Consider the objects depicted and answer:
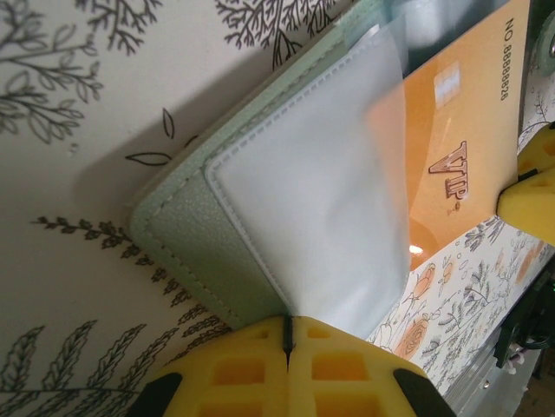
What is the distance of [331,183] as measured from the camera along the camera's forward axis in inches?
3.20

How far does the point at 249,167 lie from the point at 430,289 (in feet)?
0.471

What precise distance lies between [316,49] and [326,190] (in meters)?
0.031

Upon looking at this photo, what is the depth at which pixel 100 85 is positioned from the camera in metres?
0.050

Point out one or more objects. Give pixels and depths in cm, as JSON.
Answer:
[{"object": "open card holder", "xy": [199, 234], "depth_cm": 6.5}]

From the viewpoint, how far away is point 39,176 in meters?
0.049

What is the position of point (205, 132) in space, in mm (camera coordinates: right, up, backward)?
(-14, 14, -63)

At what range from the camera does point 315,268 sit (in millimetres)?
88

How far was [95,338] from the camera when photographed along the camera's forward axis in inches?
2.46

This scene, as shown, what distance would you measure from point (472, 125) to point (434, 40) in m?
0.029

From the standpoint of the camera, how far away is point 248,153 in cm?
6.5

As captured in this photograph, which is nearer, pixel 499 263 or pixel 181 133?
pixel 181 133

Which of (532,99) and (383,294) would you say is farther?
(532,99)

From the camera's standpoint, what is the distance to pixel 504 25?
0.280 feet

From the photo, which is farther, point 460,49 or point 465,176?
point 465,176

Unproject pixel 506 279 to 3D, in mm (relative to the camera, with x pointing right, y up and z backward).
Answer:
(196, -61, -290)

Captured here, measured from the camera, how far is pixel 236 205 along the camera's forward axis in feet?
0.218
